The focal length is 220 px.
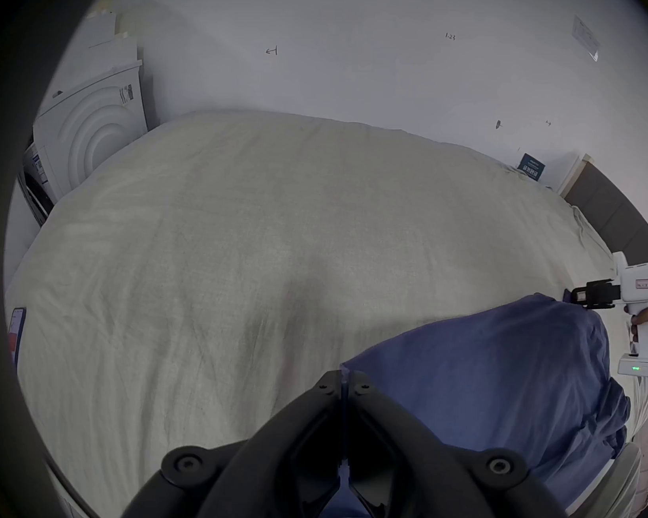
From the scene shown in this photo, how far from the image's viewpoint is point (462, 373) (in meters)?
0.18

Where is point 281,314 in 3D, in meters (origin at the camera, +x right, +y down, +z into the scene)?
(-0.044, 0.056, 0.223)

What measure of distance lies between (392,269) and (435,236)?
117 millimetres

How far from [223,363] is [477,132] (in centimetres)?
115.4

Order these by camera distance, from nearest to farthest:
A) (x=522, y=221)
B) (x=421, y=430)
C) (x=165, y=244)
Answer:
(x=421, y=430) < (x=165, y=244) < (x=522, y=221)

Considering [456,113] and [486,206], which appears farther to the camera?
[456,113]

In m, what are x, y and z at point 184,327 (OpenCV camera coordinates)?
(-0.147, 0.068, 0.199)

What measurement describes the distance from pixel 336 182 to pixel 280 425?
0.39m

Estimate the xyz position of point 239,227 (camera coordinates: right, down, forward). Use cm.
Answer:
(-11.6, -4.4, 29.4)

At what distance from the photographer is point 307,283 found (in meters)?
0.25

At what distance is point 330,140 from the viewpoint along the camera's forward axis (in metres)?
0.55

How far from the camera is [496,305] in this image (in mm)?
250

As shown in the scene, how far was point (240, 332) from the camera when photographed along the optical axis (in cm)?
20.5

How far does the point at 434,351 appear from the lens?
0.19 meters

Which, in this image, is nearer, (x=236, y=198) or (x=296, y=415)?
(x=296, y=415)

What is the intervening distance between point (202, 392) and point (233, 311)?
0.09 m

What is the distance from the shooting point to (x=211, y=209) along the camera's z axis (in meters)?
0.32

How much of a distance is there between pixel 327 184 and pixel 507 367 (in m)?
0.39

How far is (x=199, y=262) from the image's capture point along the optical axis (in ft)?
0.83

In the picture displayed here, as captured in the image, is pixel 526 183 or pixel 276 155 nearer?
pixel 276 155

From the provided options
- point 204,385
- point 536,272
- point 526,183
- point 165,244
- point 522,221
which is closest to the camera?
point 204,385

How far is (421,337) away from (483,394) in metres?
0.10

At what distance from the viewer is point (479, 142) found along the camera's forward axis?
765mm
